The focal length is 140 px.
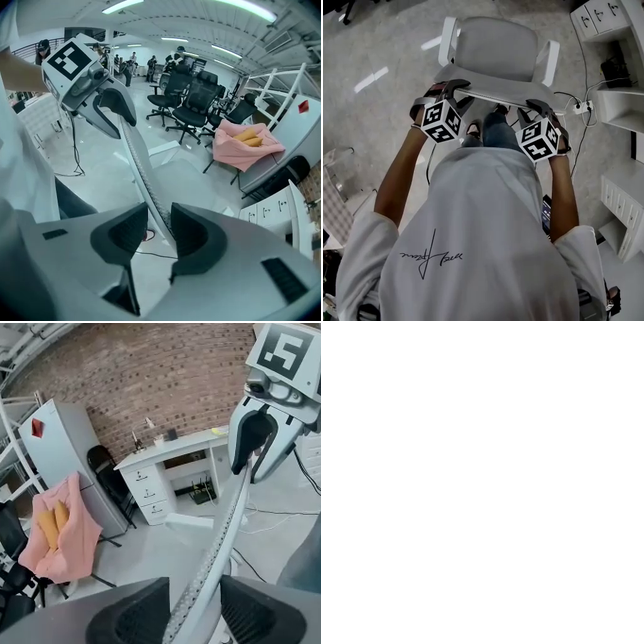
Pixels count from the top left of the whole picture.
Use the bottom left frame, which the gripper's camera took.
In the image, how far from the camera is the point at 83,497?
1410 millimetres

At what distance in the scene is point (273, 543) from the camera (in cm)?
78.6

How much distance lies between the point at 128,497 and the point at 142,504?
414mm

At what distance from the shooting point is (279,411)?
4.90 inches

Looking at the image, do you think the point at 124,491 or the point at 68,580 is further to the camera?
the point at 124,491

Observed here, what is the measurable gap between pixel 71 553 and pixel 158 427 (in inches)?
59.14

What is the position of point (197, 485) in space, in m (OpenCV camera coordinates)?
(0.499, 0.026, 1.882)

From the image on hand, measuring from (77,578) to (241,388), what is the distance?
2.493m

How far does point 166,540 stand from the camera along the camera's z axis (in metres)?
1.297

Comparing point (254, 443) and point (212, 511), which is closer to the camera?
point (254, 443)

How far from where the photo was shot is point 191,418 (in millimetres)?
1605

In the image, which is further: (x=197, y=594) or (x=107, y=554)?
(x=107, y=554)

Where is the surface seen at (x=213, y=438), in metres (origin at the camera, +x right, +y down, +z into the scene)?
(0.423, -0.380, 1.106)

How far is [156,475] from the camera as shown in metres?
1.334

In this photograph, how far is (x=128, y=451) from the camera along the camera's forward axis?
5.956 ft

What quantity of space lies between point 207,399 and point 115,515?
1.644 m

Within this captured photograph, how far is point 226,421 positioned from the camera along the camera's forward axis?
1.564 m
